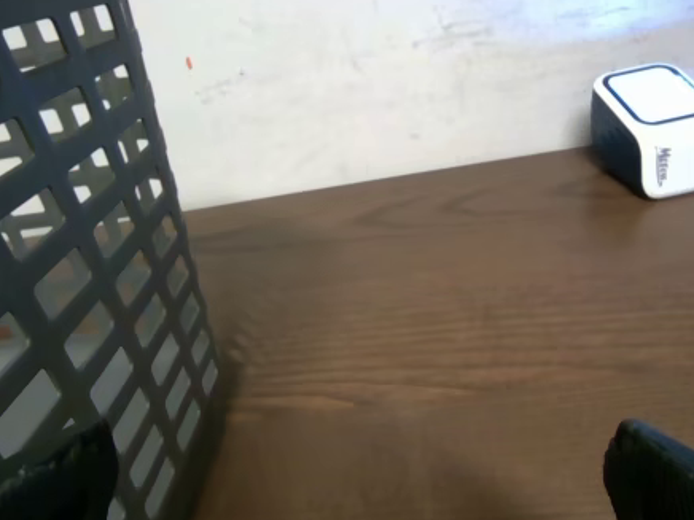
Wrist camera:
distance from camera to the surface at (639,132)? 0.423 meters
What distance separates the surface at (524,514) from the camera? 0.238 meters
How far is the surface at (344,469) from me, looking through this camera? 0.277 meters
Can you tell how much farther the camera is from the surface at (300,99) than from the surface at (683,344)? 0.253 meters
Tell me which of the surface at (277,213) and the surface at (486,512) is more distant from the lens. the surface at (277,213)
